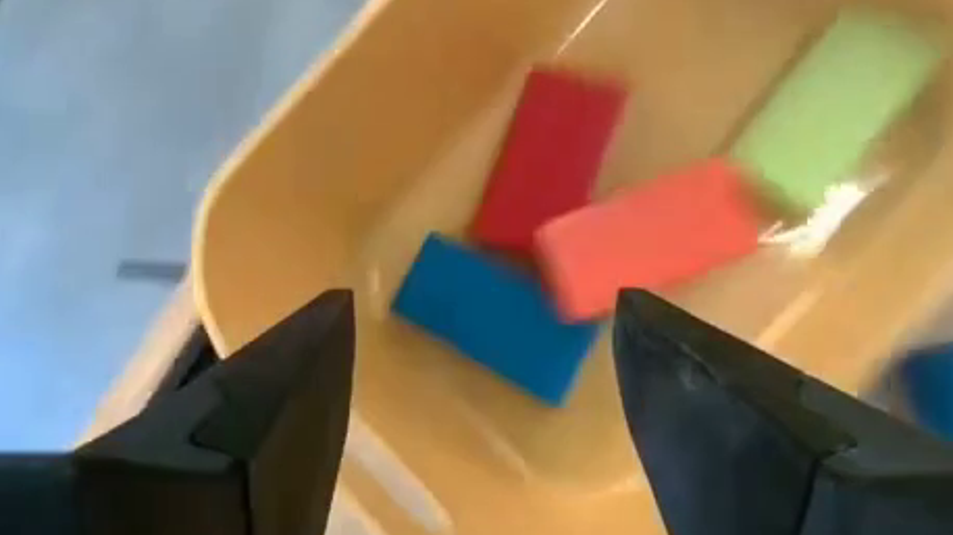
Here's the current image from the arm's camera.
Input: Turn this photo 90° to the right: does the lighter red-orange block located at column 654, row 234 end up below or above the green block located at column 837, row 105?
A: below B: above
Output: B
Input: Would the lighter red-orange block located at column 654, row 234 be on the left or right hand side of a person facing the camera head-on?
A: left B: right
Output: A
